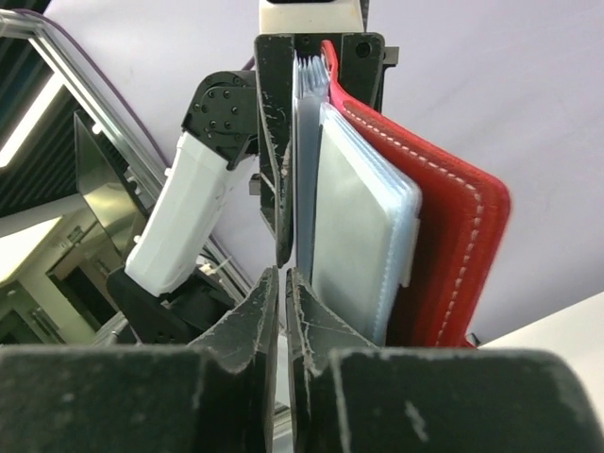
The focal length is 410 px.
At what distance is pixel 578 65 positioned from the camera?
53.8 centimetres

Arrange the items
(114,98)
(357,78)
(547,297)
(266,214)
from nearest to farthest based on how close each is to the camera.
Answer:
(357,78) < (266,214) < (547,297) < (114,98)

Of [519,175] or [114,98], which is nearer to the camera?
[519,175]

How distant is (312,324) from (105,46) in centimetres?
79.8

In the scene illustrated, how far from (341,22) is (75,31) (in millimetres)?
699

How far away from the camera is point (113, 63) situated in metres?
0.723

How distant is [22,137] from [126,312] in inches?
132.24

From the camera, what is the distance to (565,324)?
572mm

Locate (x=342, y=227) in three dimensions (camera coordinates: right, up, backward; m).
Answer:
(0.013, 0.000, -0.136)

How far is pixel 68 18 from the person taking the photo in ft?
2.355

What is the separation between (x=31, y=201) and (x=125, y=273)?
176.41 inches

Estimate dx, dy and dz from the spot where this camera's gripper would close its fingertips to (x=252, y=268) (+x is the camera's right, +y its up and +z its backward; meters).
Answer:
(-0.088, -0.063, -0.631)

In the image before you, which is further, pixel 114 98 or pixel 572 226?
pixel 114 98

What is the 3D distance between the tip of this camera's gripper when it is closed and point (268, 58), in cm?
12.2

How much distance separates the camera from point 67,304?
14.948 feet

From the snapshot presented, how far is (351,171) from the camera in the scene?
12.4 centimetres

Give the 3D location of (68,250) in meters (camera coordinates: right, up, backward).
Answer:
(-2.663, -0.274, -4.520)

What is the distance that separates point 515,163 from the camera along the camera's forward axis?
59.6cm

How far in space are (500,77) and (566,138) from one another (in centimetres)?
12.2

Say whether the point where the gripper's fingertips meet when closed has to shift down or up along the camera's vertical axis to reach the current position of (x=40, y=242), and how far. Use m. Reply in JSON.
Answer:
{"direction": "down", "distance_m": 0.158}

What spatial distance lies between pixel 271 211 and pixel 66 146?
4.185 m

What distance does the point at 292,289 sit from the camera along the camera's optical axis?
0.117 m

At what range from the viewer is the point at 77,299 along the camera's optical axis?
4553 mm

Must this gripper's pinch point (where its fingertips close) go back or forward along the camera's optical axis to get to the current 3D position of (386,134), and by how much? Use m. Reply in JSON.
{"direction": "back", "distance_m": 0.020}

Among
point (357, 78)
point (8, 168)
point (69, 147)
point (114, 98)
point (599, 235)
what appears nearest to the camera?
point (357, 78)

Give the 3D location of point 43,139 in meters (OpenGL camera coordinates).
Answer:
(-2.178, 0.737, -3.335)

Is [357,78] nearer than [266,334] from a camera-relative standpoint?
No
